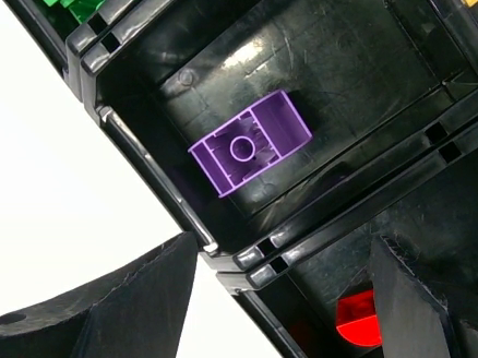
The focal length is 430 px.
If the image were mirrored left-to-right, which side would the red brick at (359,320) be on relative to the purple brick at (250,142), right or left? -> left
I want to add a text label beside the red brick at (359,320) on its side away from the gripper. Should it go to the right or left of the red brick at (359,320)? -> right
